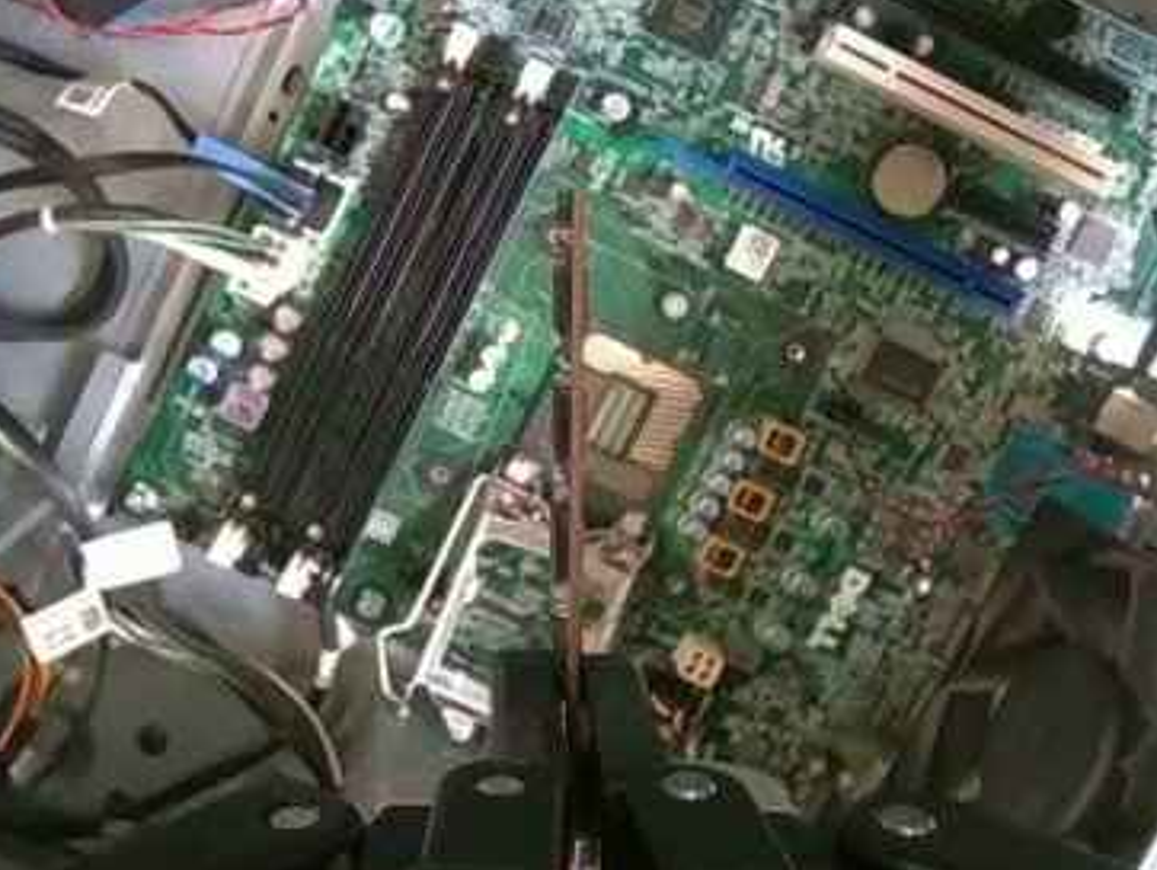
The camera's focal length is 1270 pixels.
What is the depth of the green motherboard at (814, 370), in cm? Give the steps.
Physical size ≈ 24.8 cm
Edges: (290, 124), (1123, 516)
Size in the image = √((1123 - 290)² + (516 - 124)²) = 921 px
Depth = focal length × physical size / size in the image = 1270 × 24.8 / 921 = 34.2 cm
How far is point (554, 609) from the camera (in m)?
0.36
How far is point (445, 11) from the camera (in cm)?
34.1
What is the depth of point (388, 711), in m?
0.34
